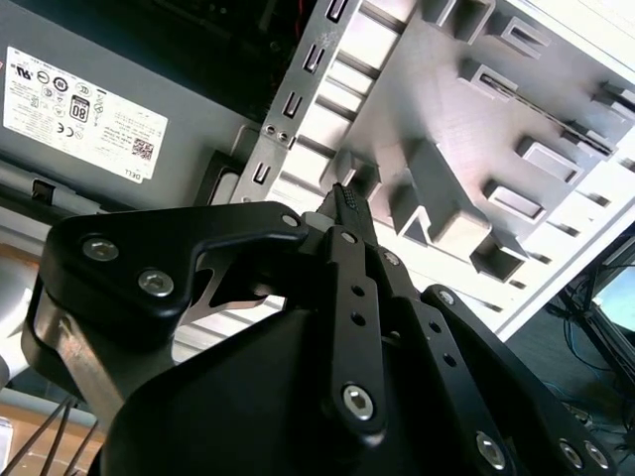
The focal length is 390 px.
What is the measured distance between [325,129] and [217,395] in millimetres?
317

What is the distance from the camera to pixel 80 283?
7.2 cm

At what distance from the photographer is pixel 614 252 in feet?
3.810

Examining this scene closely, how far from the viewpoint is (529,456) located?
80mm

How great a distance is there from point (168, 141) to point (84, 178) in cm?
5.5

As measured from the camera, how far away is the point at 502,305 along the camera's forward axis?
1.512 ft

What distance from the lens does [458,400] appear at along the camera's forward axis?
0.075 metres

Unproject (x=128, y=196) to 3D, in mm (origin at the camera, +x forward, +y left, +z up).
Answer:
(220, 106, 21)

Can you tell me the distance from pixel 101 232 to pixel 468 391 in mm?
82

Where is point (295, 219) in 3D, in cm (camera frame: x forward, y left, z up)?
(12.0, 0.7, 0.5)

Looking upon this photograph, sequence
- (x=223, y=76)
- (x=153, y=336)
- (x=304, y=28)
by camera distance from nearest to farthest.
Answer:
(x=153, y=336), (x=304, y=28), (x=223, y=76)

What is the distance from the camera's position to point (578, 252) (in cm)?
41.7

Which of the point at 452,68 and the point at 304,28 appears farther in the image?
the point at 452,68

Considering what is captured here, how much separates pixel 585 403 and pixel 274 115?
2.236 metres

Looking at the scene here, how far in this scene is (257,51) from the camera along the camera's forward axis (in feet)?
1.011

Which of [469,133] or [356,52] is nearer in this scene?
[356,52]

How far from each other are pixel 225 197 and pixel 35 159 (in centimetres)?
10.7

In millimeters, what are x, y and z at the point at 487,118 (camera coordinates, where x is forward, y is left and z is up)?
(339, -149, 101)

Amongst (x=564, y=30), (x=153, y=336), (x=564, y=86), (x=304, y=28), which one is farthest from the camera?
(x=564, y=86)

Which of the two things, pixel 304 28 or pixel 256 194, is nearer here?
pixel 304 28

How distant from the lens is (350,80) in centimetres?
33.2

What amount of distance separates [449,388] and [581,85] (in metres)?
0.348

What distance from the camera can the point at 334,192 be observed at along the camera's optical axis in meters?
0.154
